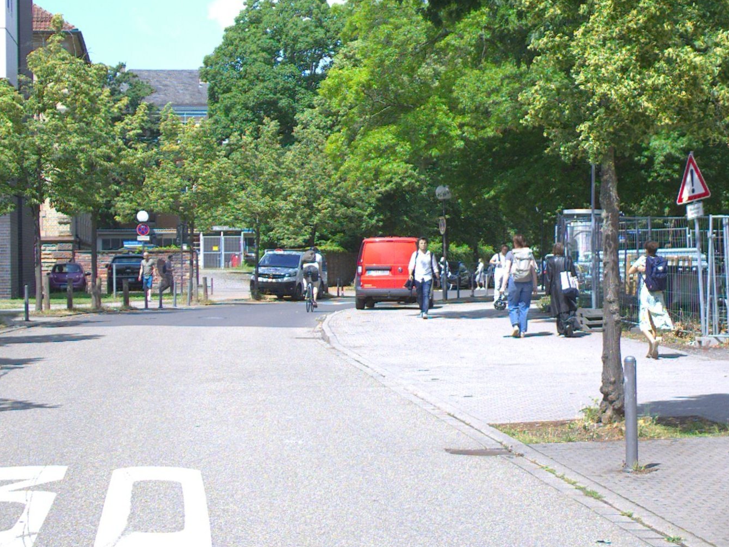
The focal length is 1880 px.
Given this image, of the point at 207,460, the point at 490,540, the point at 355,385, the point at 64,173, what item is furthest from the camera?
the point at 64,173

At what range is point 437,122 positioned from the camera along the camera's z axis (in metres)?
56.3

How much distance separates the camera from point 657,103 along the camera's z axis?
1424 cm

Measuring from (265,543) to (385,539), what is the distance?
671mm

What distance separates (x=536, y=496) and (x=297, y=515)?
1.92m

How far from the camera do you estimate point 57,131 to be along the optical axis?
46275 mm

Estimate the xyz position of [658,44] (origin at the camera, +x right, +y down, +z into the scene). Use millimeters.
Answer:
(2217, -1715, 14153)

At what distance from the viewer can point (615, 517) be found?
1119 cm

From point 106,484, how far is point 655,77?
5.24 metres

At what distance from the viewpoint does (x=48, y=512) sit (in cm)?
1082

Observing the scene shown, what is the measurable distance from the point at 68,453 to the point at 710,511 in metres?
5.28

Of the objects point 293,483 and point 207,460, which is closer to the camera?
point 293,483

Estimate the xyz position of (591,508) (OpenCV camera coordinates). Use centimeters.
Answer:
(140, 144, 1155)

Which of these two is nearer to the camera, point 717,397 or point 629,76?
point 629,76

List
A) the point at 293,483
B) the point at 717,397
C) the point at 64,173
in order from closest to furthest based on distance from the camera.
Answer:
1. the point at 293,483
2. the point at 717,397
3. the point at 64,173

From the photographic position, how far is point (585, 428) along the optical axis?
16.5m

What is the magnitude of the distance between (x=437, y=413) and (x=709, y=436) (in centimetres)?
338

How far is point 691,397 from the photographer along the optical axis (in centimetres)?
1917

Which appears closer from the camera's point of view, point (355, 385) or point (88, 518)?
point (88, 518)

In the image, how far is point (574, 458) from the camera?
1412 cm

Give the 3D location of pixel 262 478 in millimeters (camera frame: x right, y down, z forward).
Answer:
(-692, 1387, 12765)

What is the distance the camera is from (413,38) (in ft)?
179

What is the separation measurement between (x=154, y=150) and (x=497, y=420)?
116ft
